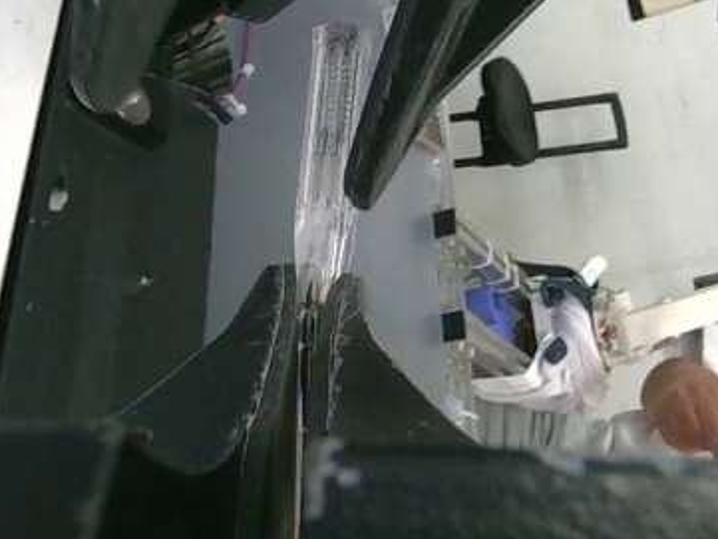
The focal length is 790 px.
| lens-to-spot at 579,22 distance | 2.71 m. |
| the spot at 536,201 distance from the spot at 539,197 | 0.02 m. |
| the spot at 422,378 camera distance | 0.74 m. |
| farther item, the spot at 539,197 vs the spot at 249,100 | The spot at 539,197. |
